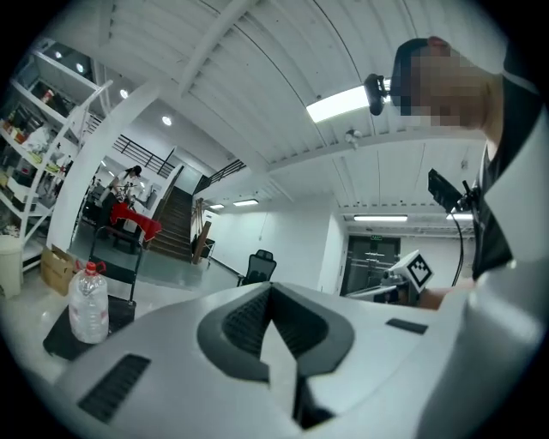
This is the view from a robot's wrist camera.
Q: Estimate the distance from the camera to the spot at pixel column 209, row 272. Report lengths in meters. Answer in JSON.
A: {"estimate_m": 3.05}
Q: How much distance separates the camera from the spot at pixel column 365, row 201? Report lengths in meters. Answer in JSON.
A: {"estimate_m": 2.70}
Q: I'd like the distance from the camera to the spot at pixel column 350, row 148. Report lengths in meters. Answer in JSON.
A: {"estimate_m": 1.44}
